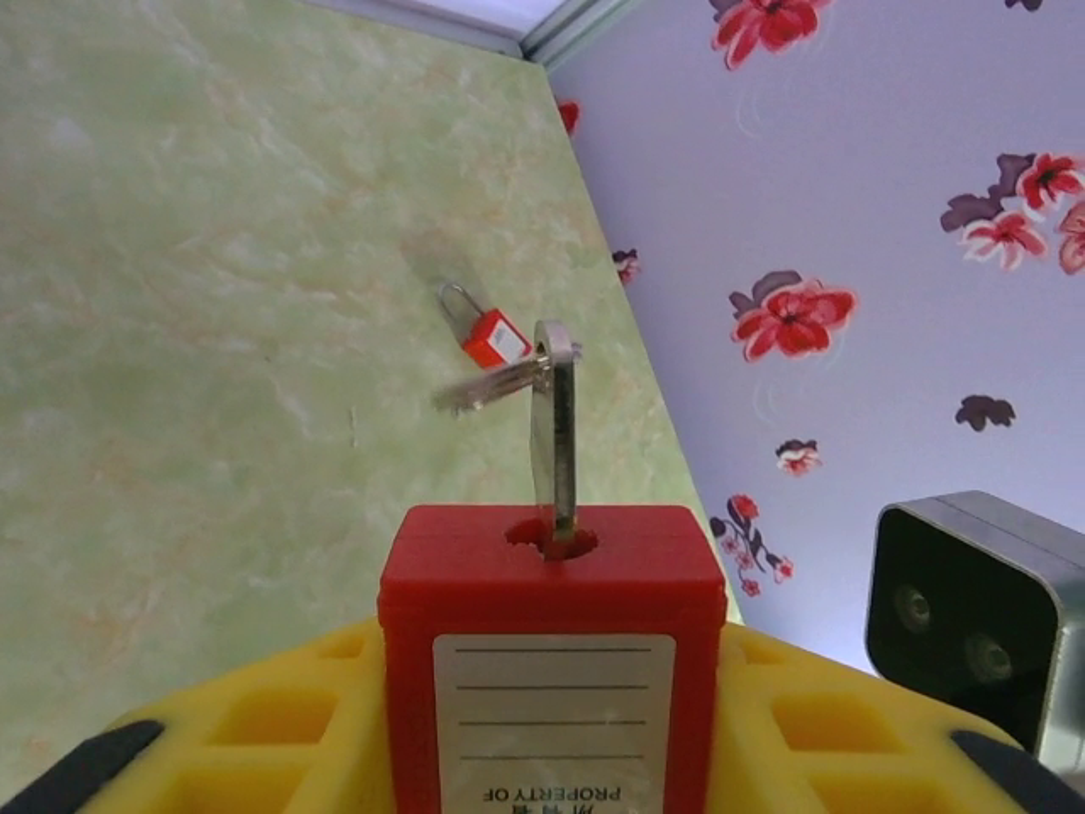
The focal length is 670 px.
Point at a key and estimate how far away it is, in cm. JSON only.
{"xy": [553, 423], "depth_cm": 7.7}
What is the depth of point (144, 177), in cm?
35.7
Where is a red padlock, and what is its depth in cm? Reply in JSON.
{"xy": [548, 662], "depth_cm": 6.6}
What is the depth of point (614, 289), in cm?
67.6
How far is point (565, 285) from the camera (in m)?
0.61
